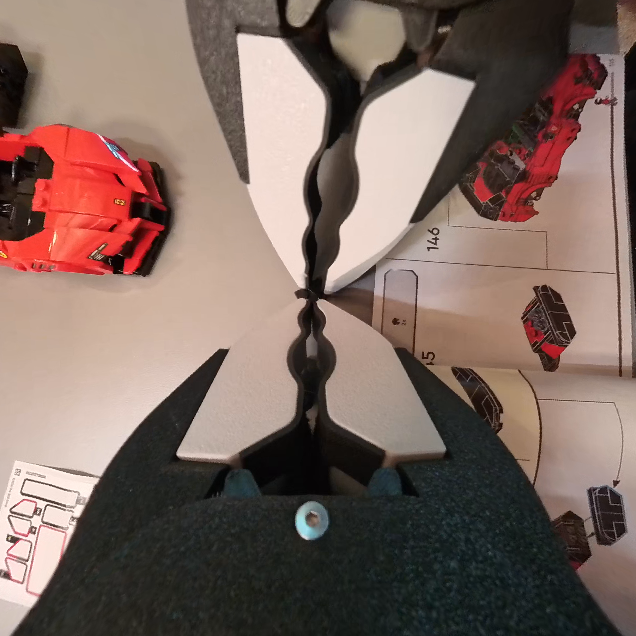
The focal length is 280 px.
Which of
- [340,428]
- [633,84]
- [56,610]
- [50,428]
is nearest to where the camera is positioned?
[56,610]

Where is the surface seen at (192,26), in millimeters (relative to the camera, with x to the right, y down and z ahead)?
(-34, -79, 78)

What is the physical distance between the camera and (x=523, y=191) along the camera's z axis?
6.03 inches

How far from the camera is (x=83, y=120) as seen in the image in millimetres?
164

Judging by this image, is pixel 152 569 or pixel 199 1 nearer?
pixel 152 569

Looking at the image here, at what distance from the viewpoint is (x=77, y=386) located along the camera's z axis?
0.15m

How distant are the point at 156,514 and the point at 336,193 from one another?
6.05 inches

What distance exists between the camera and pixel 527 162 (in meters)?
0.15

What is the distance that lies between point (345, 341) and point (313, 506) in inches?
2.18

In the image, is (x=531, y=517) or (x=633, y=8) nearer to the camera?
(x=531, y=517)

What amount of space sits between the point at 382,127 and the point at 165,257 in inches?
4.99

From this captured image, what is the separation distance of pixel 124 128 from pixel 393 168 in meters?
0.17

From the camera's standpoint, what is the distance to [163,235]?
154mm

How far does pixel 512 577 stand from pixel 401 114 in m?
0.10

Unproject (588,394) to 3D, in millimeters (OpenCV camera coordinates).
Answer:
(114, 32, 122)

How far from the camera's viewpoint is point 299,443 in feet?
0.25

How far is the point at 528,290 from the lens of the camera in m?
0.15

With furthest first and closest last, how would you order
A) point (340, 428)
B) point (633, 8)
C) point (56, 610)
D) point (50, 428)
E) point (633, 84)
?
point (633, 8) → point (633, 84) → point (50, 428) → point (340, 428) → point (56, 610)

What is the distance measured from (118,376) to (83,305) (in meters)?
0.04

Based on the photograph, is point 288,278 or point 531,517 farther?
point 288,278

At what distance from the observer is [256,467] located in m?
0.07

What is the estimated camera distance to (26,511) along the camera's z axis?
0.465 feet

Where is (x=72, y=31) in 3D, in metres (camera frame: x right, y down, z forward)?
(-0.146, -0.170, 0.169)
